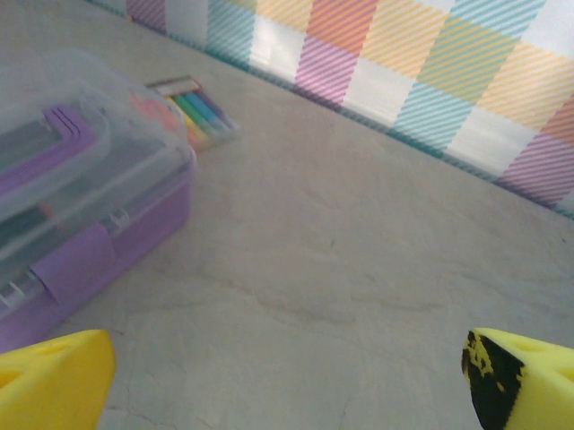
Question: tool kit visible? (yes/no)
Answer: Yes.

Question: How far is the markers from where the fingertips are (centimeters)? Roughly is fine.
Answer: It's 42 centimeters.

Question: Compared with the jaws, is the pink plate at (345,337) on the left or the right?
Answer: I don't see any pink plate in this image.

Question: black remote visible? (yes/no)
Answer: No.

